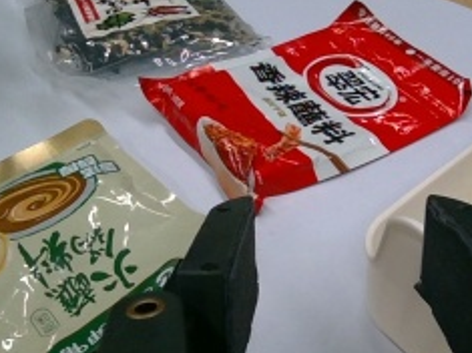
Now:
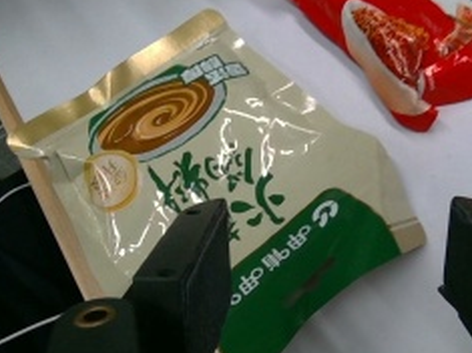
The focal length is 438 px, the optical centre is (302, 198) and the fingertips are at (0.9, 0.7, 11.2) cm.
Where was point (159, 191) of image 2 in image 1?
[26, 264]
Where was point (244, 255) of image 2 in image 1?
[96, 314]
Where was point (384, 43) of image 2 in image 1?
[225, 149]
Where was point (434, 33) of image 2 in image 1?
[262, 143]
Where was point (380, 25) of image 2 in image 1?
[223, 136]
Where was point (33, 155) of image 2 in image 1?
out of view
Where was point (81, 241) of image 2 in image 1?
out of view
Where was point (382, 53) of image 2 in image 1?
[224, 157]
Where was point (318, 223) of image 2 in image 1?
[159, 285]
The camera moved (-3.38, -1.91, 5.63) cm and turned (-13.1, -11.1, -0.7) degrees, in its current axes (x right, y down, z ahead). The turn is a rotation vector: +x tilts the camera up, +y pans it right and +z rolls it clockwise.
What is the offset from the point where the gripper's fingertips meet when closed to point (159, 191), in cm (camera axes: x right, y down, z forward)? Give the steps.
Same point in image 1: (26, 264)
Lens distortion: small
With the camera's turn undone = (26, 264) rotated by (13.1, 11.1, 0.7) degrees = (134, 159)
Parallax in y = 159 − 191 = -32 px
Pixels from centre = 159 − 198 = -39 px
Depth = (focal length × move down − pixels from centre × move ahead) / parallax = (438 × (-1.91) − (-39) × 5.63) / (-32) = (-836.58 − (-219.57)) / (-32) = -617.01 / (-32) = 19.3 cm
Right of the camera = (x − centre x) × depth / focal length = (159 − 302) × 19.3 / 438 = -6.3 cm
Down from the camera = (y − centre y) × depth / focal length = (191 − 198) × 19.3 / 438 = -0.3 cm
From the fingertips = (right, down, depth) − fingertips = (-6.3, -0.3, 19.3) − (0.9, 0.7, 11.2) = (-7.2, -1.0, 8.1) cm
Would closing now pinch that exact spot? no
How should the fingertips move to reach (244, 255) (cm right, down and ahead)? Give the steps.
Same point in image 1: (96, 314)
Lens distortion: small
With the camera's turn undone = (96, 314) rotated by (13.1, 11.1, 0.7) degrees = (196, 205)
Parallax in y = 205 − 255 = -50 px
Pixels from centre = 205 − 198 = 7 px
Depth = (focal length × move down − pixels from centre × move ahead) / parallax = (438 × (-1.91) − 7 × 5.63) / (-50) = (-836.58 − 39.41) / (-50) = -875.99 / (-50) = 17.5 cm
Right of the camera = (x − centre x) × depth / focal length = (244 − 302) × 17.5 / 438 = -2.3 cm
Down from the camera = (y − centre y) × depth / focal length = (255 − 198) × 17.5 / 438 = 2.3 cm
From the fingertips = (right, down, depth) − fingertips = (-2.3, 2.3, 17.5) − (0.9, 0.7, 11.2) = (-3.2, 1.6, 6.3) cm
Would closing now pinch that exact spot? no
